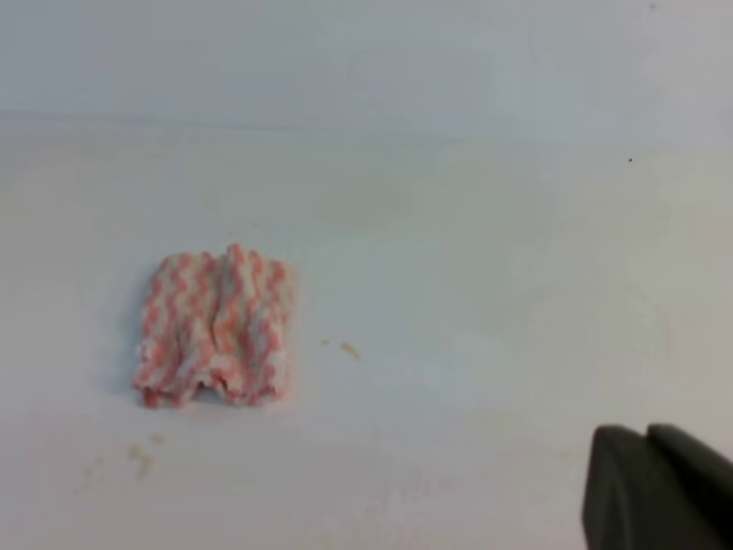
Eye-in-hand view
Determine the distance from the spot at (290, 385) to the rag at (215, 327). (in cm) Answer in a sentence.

My estimate is 4.9 cm.

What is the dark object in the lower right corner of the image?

It appears to be the fingers of a gripper.

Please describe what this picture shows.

The picture shows a crumpled red and white patterned cloth on a pale, lightly stained surface, with part of a dark gripper visible at the edge.

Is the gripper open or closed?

Closed, or nearly closed

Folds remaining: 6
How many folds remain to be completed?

There are 6 folds remaining.

